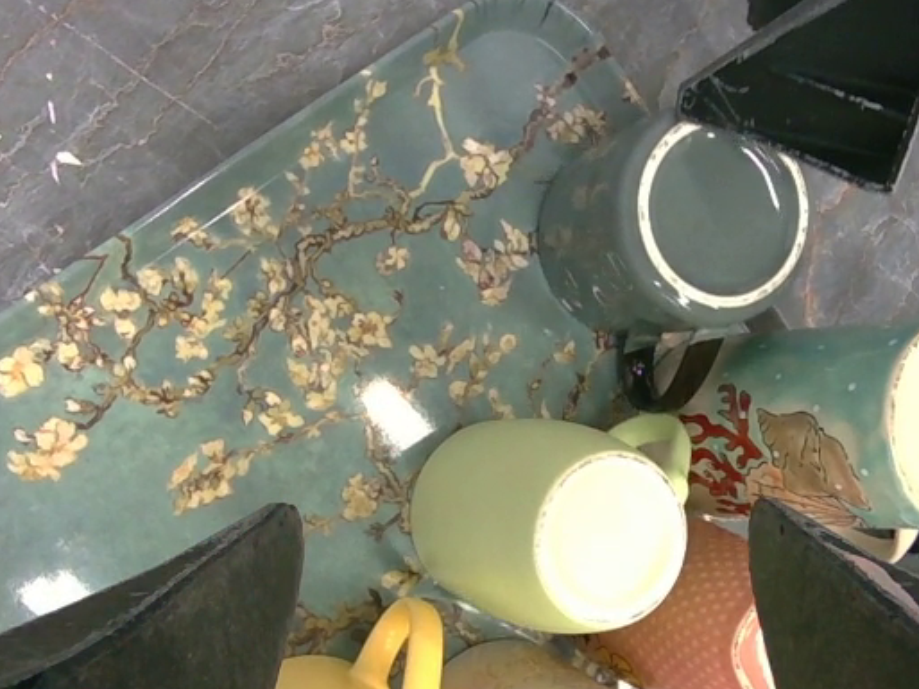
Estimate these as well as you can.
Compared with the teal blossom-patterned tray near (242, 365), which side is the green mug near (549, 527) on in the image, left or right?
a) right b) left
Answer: a
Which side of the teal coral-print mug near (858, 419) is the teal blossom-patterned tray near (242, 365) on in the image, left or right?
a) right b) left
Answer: b
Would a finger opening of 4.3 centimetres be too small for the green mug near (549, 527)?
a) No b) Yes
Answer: b
